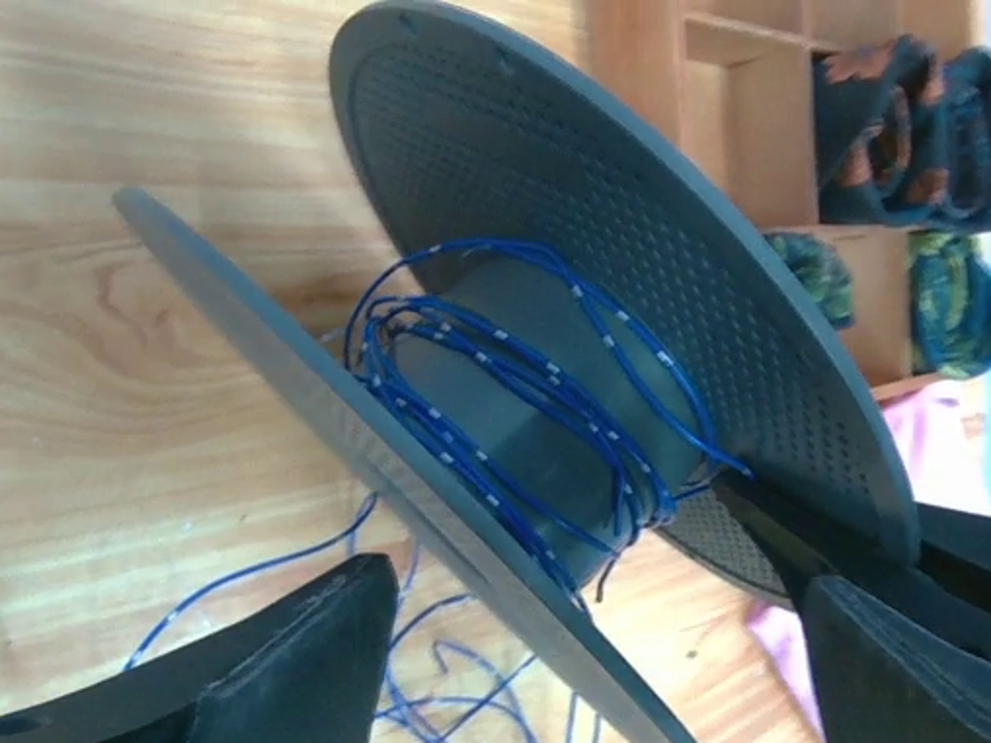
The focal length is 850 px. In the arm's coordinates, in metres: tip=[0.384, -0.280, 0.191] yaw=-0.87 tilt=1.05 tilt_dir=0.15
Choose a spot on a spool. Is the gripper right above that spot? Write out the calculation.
Spool: pixel (502, 151)
Where the gripper would land: (244, 510)
Offset right in the picture: about 0.000 m
Offset up in the picture: about 0.082 m
Picture right, in the arm's axes = (cos(yaw), sin(yaw)) = (cos(-0.87), sin(-0.87)) = (0.645, -0.764)
Picture up, in the arm's axes = (-sin(yaw), cos(yaw)) = (0.764, 0.645)
Move = offset right * picture right + offset up * picture up = 0.000 * (0.645, -0.764) + 0.082 * (0.764, 0.645) = (0.063, 0.053) m
Target = tip + move = (0.384, -0.280) + (0.063, 0.053) = (0.447, -0.227) m
Distance to move = sqrt(0.063^2 + 0.053^2) = 0.082 m
Lined up (within 0.02 m)? 0.082 >= 0.02, so no
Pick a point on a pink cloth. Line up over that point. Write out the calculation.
Pink cloth: pixel (921, 418)
Where the gripper would land: (244, 510)
Offset right in the picture: about 0.390 m
Offset up in the picture: about 0.042 m
Picture right, in the arm's axes = (cos(yaw), sin(yaw)) = (cos(-0.87), sin(-0.87)) = (0.645, -0.764)
Picture up, in the arm's axes = (-sin(yaw), cos(yaw)) = (0.764, 0.645)
Move = offset right * picture right + offset up * picture up = 0.390 * (0.645, -0.764) + 0.042 * (0.764, 0.645) = (0.284, -0.271) m
Target = tip + move = (0.384, -0.280) + (0.284, -0.271) = (0.668, -0.551) m
Distance to move = sqrt(0.284^2 + (-0.271)^2) = 0.393 m
Lined up to begin with (within 0.02 m)? 0.393 >= 0.02, so no
